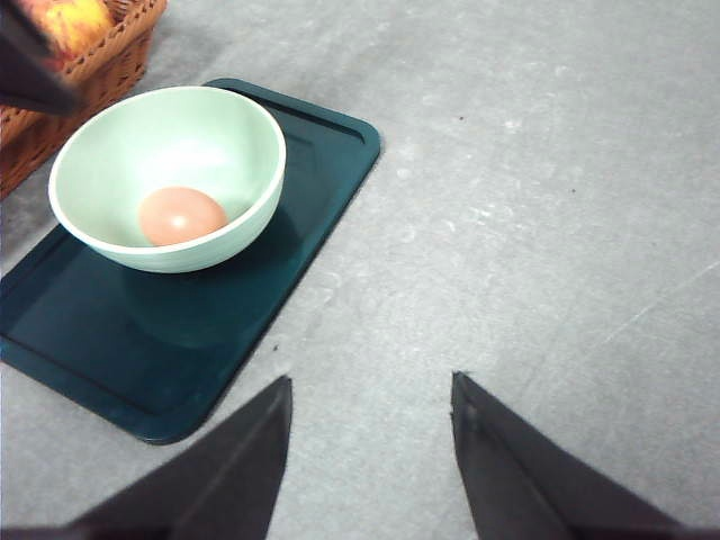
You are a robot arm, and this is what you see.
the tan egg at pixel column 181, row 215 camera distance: 30.3cm.
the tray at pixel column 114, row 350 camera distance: 29.7cm.
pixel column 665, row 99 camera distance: 42.5cm.
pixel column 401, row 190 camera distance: 37.0cm.
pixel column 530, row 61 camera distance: 45.2cm.
